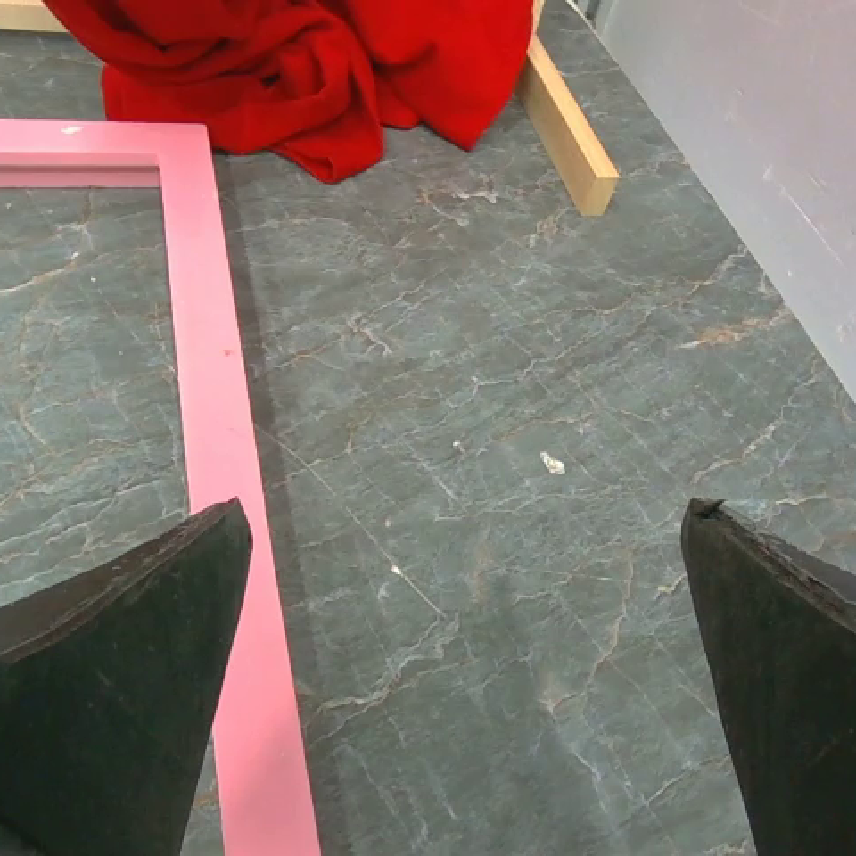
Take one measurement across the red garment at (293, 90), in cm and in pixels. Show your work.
Real size ≈ 17.9 cm
Edges: (104, 90), (512, 90)
Apparent size = 512 - 104 = 408 px
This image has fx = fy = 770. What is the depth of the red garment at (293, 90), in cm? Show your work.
Distance = focal length * real size / apparent size = 770 * 17.9 / 408 = 33.8 cm
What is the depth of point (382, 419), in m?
0.270
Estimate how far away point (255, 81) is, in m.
0.325
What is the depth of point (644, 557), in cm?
26.0
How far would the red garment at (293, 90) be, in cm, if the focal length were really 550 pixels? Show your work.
Distance = focal length * real size / apparent size = 550 * 17.9 / 408 = 24.1 cm
